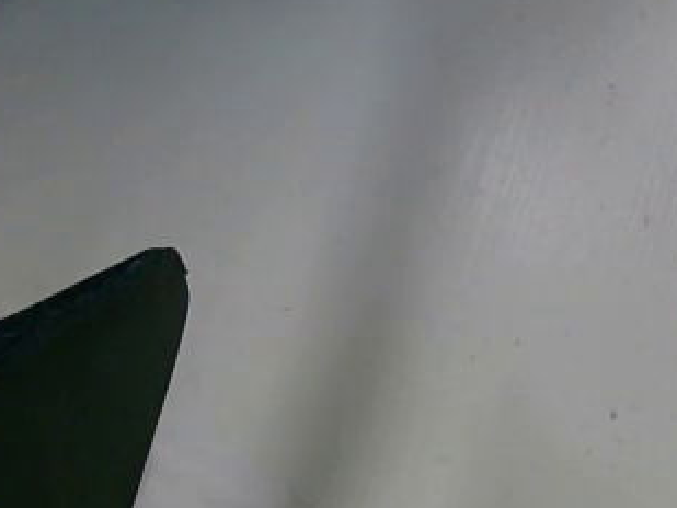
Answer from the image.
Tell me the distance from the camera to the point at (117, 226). Roughly 41.8 cm from the viewpoint.
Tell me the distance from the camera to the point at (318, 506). Roughly 37.9 cm from the viewpoint.
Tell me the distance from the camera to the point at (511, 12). Roughly 36.5 cm from the viewpoint.
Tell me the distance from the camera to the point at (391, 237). Roughly 37.6 cm from the viewpoint.
